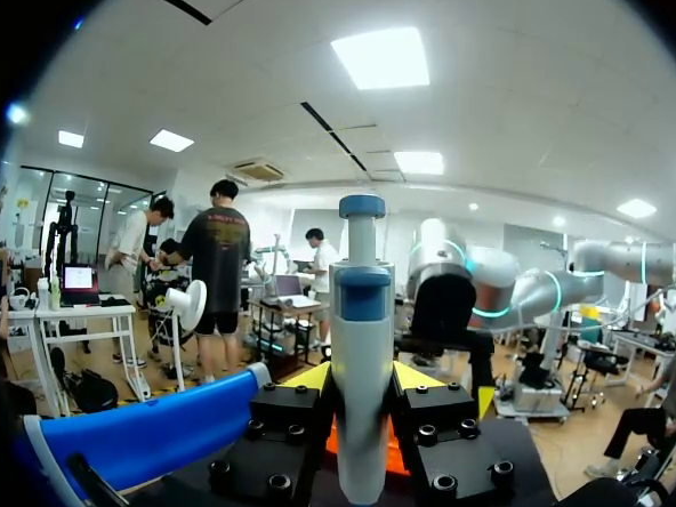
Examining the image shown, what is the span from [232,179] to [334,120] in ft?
9.311

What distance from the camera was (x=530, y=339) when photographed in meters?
2.655

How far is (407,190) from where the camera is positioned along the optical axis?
152.74 inches

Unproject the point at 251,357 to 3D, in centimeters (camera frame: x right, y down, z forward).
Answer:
(-99.1, 114.6, 242.3)

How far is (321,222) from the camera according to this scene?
6.052 m

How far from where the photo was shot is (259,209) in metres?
5.687

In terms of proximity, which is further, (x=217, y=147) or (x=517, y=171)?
(x=217, y=147)

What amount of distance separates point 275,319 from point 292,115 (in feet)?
7.675

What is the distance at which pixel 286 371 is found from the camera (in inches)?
87.08

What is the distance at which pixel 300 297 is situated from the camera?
7.776 ft

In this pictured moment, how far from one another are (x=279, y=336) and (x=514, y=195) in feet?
12.654

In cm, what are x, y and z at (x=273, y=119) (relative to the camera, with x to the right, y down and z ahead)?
(-73.5, -148.9, 232.7)

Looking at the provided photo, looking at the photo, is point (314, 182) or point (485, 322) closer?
point (485, 322)

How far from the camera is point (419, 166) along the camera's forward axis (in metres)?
2.997

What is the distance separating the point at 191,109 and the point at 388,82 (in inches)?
82.01

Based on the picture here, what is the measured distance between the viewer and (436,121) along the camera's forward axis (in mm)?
1973

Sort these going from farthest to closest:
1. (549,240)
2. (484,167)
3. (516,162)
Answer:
(549,240)
(484,167)
(516,162)

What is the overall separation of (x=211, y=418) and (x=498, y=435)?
669 mm

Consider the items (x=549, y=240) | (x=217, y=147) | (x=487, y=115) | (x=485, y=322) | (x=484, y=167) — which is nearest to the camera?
(x=485, y=322)

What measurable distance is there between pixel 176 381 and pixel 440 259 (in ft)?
7.511

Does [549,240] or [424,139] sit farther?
[549,240]

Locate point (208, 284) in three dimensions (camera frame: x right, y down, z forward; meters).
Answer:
(-0.937, 0.207, 1.559)

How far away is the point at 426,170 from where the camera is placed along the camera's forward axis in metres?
3.086
